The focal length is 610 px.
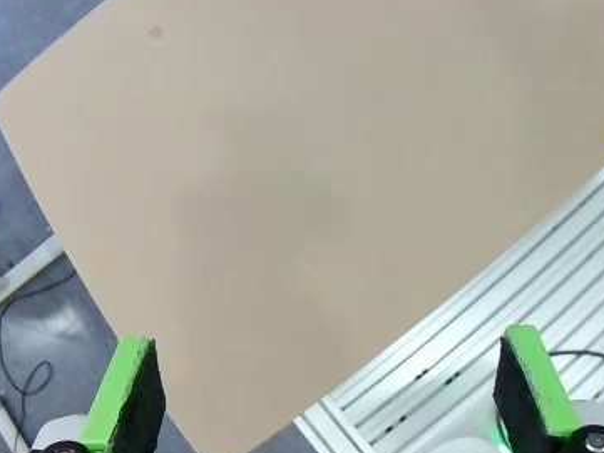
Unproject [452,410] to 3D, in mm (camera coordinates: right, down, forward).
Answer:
(193, 242, 754)

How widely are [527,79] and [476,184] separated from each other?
146 mm

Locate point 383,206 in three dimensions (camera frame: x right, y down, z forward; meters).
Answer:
(0.091, -0.022, 0.675)

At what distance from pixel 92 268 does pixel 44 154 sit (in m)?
0.17

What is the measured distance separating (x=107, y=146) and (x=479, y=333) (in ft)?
1.76

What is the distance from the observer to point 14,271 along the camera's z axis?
1672 mm

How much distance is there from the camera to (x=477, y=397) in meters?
0.75

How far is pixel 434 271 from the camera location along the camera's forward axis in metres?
0.65

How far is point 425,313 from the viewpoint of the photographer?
64.8 cm

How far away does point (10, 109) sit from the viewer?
783 millimetres

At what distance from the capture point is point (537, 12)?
0.68 metres

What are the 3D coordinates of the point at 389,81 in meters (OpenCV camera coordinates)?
(0.102, -0.171, 0.698)

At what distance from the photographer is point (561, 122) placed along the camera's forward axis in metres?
0.66

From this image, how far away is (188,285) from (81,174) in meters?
0.21

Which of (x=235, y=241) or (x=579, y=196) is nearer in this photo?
(x=235, y=241)

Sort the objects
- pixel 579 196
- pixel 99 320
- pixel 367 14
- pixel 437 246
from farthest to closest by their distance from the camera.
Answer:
pixel 99 320 > pixel 579 196 > pixel 367 14 > pixel 437 246

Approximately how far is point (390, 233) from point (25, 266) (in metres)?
1.36

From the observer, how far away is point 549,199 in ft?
2.11

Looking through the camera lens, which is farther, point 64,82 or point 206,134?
point 64,82

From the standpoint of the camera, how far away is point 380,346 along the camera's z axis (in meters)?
0.65

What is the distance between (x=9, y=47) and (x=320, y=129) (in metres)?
1.63

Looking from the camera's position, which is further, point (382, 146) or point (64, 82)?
point (64, 82)

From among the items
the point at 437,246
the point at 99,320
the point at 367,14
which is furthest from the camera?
the point at 99,320
